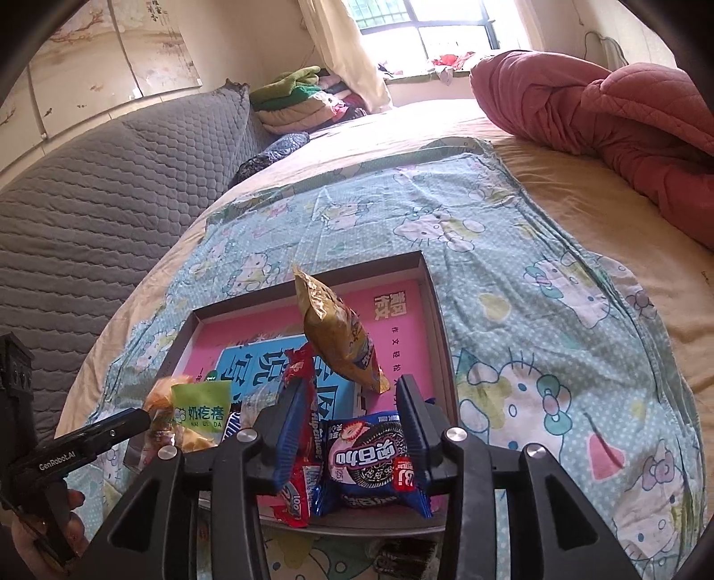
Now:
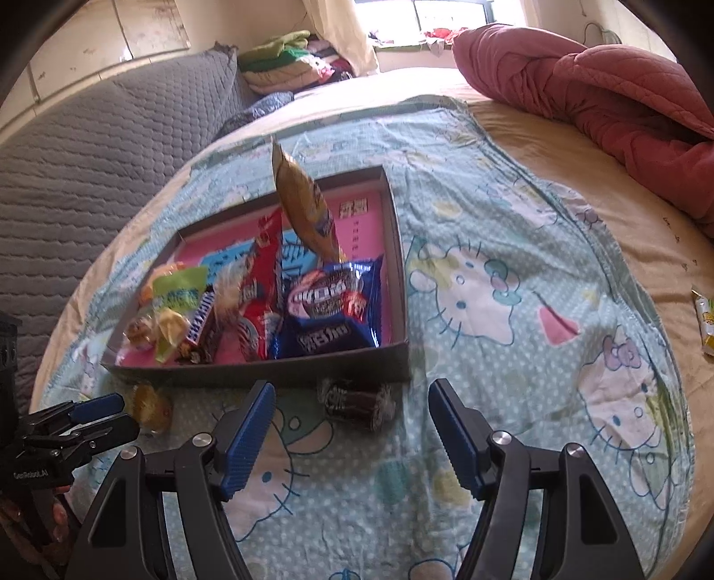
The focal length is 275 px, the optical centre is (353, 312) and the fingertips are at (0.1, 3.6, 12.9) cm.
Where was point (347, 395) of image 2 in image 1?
[396, 560]
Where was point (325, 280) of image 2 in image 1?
[369, 437]
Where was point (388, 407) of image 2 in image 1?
[436, 564]
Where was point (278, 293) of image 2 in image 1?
[316, 444]
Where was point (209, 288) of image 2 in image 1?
[235, 409]
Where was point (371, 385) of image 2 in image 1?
[420, 548]
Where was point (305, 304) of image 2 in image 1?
[349, 468]
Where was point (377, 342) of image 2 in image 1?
[427, 509]
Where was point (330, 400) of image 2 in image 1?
[380, 564]
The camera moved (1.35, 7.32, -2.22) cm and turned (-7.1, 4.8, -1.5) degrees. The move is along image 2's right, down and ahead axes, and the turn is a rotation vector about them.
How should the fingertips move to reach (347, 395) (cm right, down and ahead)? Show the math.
Same point in image 1: (396, 560)
Lens distortion: too large to triangulate
Depth by eye ≈ 13.5 cm
Right of the camera = (x - centre x) · depth / focal length = (347 - 353) · 13.5 / 275 = -0.3 cm
Down from the camera = (y - centre y) · depth / focal length = (395 - 312) · 13.5 / 275 = 4.1 cm
From the fingertips = (right, down, depth) - fingertips = (-0.3, 4.1, 13.5) - (0.1, 3.6, 12.9) = (-0.4, 0.5, 0.6) cm
Is that point where the fingertips would close? yes
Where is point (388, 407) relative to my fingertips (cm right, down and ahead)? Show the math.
Same point in image 1: (436, 564)
Lens distortion: too large to triangulate
Depth by eye ≈ 13.5 cm
Right of the camera ≈ 1.8 cm
Down from the camera ≈ 4.9 cm
From the fingertips = (right, down, depth) - fingertips = (1.8, 4.9, 13.5) - (0.1, 3.6, 12.9) = (1.7, 1.3, 0.6) cm
Is that point where the fingertips would close? maybe
